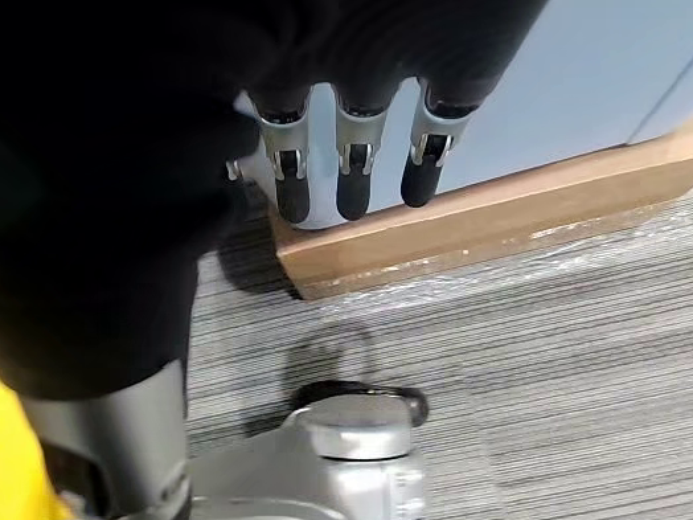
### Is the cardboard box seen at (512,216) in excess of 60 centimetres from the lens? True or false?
False.

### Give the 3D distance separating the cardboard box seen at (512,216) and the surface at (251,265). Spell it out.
Thirty-seven centimetres.

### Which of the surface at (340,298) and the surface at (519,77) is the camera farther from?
The surface at (340,298).

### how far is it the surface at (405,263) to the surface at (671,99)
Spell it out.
Twenty-nine centimetres.

